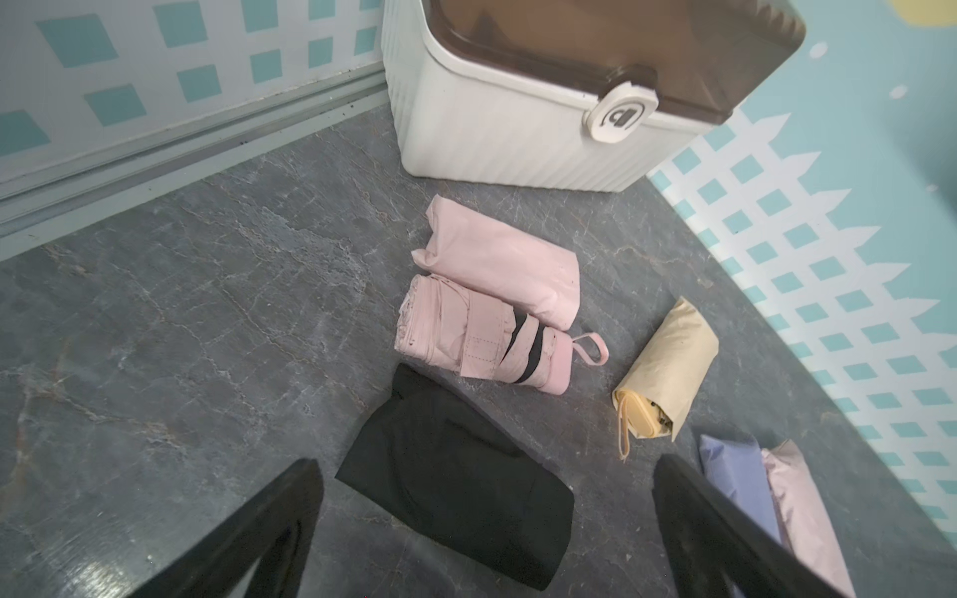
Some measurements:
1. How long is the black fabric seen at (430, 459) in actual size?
16.8 cm, roughly.
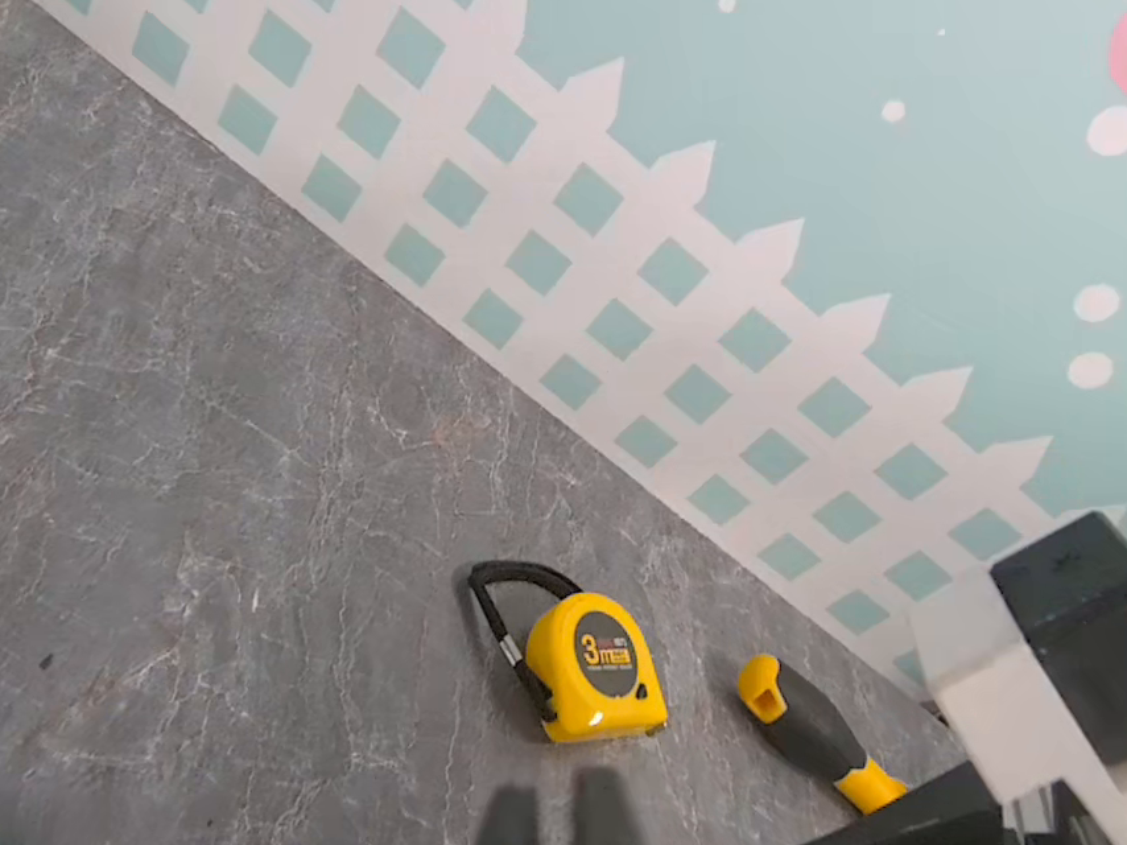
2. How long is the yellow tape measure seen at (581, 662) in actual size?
8.2 cm, roughly.
